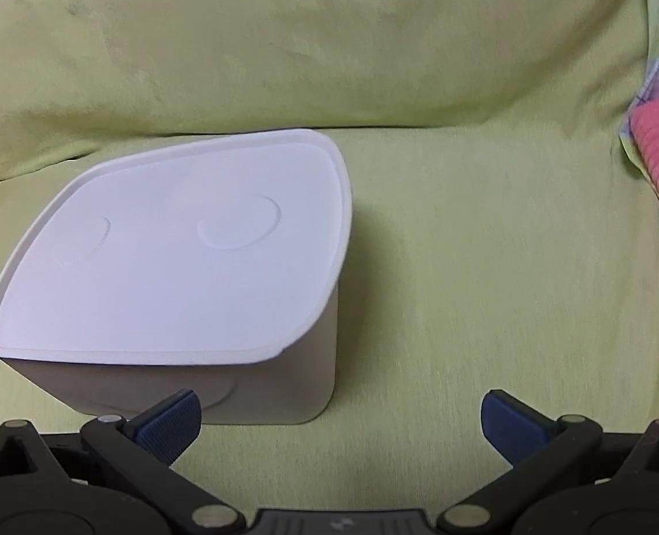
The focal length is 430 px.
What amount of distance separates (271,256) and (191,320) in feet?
0.21

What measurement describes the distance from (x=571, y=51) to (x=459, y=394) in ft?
1.70

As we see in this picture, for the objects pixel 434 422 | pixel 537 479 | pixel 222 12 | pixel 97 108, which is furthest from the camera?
pixel 97 108

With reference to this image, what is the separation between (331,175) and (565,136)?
0.46m

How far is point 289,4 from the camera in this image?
0.52m

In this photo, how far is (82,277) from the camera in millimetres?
277

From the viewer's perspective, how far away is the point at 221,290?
0.814 feet

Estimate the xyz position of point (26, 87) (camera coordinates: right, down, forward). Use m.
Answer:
(-0.618, -0.373, 0.662)

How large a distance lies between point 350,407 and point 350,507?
7.7 cm

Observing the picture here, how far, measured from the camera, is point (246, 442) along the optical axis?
296 mm

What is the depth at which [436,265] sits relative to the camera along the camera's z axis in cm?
41.0

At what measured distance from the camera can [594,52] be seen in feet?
1.59

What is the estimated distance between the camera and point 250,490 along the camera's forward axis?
0.27 meters

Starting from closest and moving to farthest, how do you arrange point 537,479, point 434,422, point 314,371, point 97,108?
1. point 537,479
2. point 314,371
3. point 434,422
4. point 97,108

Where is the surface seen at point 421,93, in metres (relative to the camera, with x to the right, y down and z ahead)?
(0.133, -0.255, 0.586)

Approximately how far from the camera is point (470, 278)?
15.41 inches

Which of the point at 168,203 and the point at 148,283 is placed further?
the point at 168,203

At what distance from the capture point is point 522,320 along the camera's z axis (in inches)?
13.67

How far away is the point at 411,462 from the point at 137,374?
18.8 centimetres

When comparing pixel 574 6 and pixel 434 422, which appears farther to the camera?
pixel 574 6

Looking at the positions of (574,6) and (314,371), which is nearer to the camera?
(314,371)

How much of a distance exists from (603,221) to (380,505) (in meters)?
0.40

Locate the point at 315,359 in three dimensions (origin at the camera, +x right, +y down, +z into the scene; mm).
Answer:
(-8, 54, 250)
